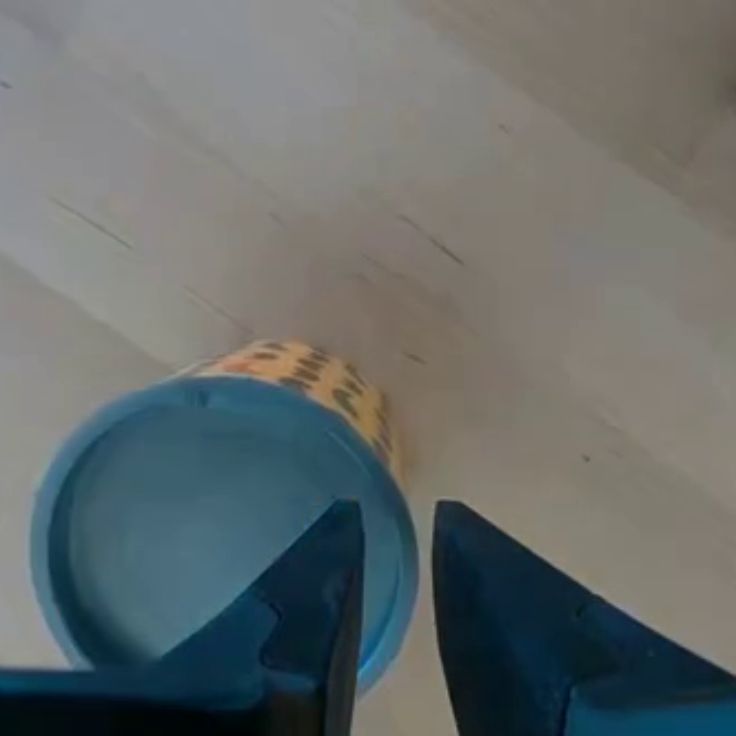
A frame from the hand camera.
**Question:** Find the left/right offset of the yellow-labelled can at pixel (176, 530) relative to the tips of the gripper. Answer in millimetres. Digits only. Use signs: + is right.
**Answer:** -37

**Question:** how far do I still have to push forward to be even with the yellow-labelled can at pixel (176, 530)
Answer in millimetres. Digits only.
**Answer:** 16

